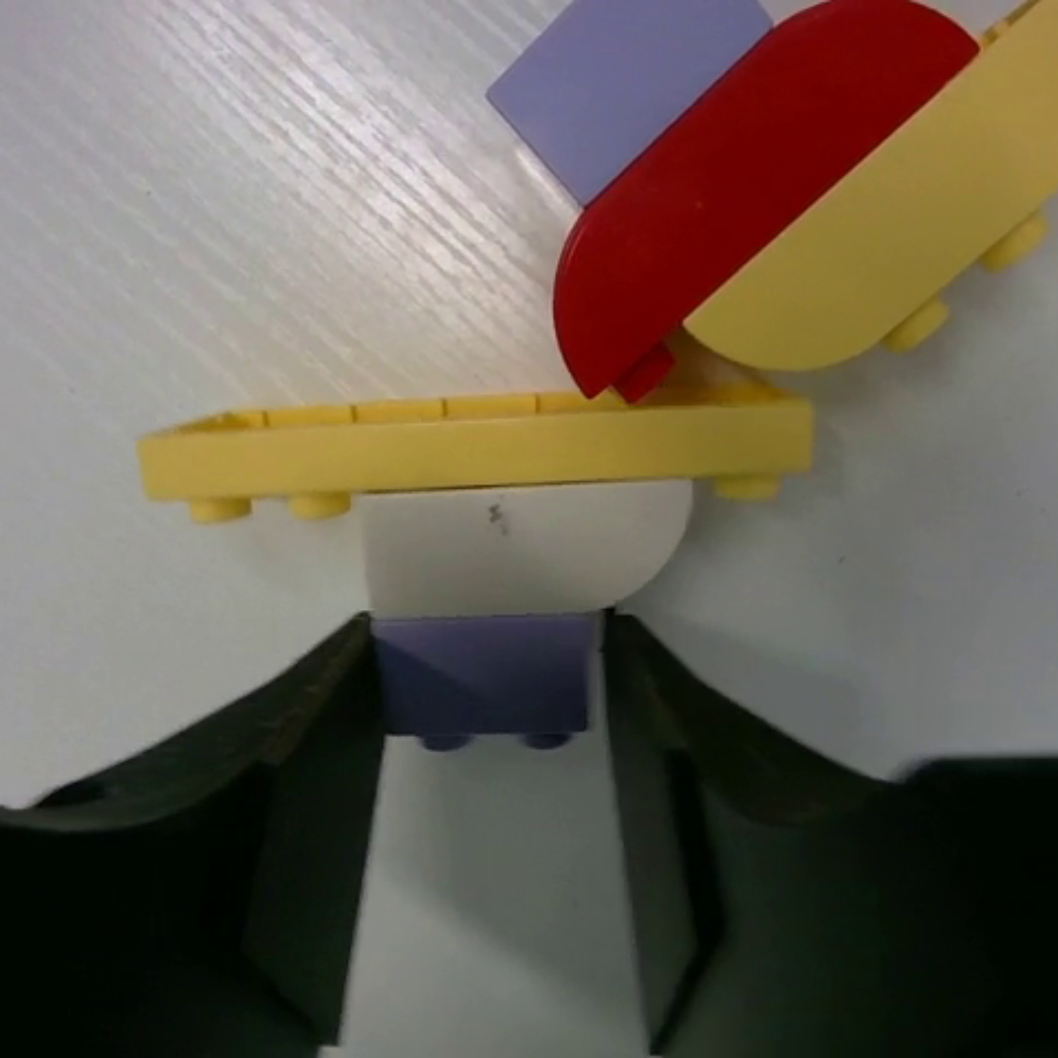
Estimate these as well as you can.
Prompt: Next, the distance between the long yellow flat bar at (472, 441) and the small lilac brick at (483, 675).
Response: 0.037 m.

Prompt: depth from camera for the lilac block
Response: 0.108 m.

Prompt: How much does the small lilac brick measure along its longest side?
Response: 0.032 m.

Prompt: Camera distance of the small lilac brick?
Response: 0.135 m.

